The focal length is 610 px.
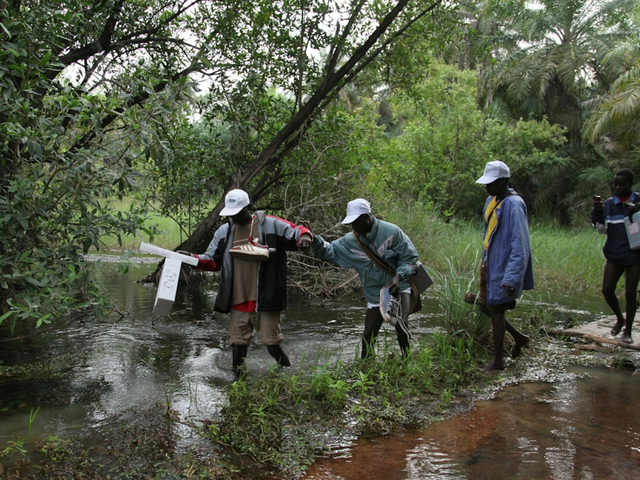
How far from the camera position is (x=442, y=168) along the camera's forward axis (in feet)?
66.3

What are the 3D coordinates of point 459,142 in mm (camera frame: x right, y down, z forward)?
(4753, -3318, 21148)

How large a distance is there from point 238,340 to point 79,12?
14.0 ft

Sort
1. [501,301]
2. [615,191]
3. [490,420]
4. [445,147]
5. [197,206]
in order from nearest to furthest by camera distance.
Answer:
[490,420] < [501,301] < [615,191] < [197,206] < [445,147]

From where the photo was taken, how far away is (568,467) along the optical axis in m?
3.75

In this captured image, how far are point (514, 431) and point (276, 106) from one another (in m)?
7.43

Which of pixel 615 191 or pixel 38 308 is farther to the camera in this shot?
pixel 615 191

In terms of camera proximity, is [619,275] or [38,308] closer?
[38,308]

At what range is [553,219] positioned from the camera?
931 inches

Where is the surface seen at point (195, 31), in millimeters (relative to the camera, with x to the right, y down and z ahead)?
(-2082, -3490, 10089)

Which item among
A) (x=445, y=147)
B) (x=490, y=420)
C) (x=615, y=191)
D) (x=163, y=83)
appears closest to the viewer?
(x=490, y=420)

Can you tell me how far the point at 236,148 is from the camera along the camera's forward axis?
10.4 meters

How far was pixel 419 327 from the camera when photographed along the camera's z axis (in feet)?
26.4

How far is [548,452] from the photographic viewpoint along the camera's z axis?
3958 mm

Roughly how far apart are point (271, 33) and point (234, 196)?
5.31m

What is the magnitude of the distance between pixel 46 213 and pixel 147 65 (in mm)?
5179

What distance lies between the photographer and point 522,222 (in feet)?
17.4

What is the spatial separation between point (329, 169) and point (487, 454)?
6.89 m

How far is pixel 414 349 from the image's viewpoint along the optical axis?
6.54m

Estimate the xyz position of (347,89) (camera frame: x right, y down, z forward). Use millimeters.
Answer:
(1234, -6877, 27951)

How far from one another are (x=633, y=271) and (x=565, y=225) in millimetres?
19459

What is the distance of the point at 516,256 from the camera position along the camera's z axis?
5240mm

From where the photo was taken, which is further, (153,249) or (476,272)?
(476,272)
